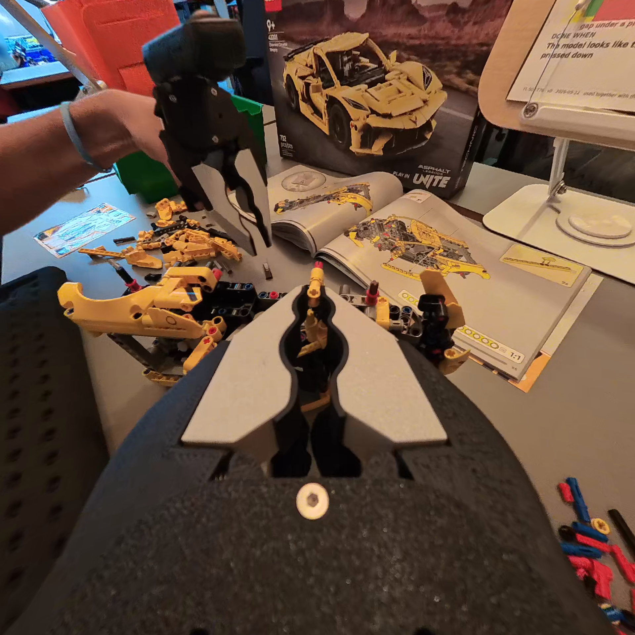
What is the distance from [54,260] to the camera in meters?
0.413

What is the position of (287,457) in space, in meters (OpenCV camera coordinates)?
(-0.023, 0.107, 0.204)

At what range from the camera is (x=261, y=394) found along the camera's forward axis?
0.075 metres

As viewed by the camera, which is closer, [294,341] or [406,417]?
[406,417]

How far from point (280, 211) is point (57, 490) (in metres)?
0.404

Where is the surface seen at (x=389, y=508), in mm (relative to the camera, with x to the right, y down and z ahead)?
(13, 35, 49)

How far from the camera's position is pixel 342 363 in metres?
0.086

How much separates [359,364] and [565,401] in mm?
230

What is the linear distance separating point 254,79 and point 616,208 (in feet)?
3.809

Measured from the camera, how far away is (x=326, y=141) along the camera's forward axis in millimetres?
498

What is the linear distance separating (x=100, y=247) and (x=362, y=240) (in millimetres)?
402

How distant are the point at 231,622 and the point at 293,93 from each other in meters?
0.638

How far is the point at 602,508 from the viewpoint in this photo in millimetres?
169

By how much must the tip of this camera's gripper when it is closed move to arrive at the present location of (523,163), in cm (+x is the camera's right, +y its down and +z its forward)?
(136.2, -100.0, 160.9)

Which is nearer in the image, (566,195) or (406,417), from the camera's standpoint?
(406,417)

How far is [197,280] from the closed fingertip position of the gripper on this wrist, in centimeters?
7.7

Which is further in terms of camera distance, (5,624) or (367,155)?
(367,155)

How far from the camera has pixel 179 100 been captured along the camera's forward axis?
240mm

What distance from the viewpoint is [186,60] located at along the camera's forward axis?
0.194 metres

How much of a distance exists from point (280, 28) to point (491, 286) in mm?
525

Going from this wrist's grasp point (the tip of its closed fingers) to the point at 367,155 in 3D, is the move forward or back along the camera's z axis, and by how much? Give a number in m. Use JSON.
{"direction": "forward", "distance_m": 0.311}

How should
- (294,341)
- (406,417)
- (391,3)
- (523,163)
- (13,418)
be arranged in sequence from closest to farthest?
1. (406,417)
2. (294,341)
3. (13,418)
4. (391,3)
5. (523,163)

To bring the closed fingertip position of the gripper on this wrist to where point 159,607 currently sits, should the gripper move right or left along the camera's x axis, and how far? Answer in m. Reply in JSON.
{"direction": "left", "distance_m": 0.022}

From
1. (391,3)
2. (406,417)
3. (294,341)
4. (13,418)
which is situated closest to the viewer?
(406,417)

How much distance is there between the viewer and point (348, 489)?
51mm

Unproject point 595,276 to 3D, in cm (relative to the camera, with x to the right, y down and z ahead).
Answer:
(30.8, -4.5, 29.5)

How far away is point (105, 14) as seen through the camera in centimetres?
68.6
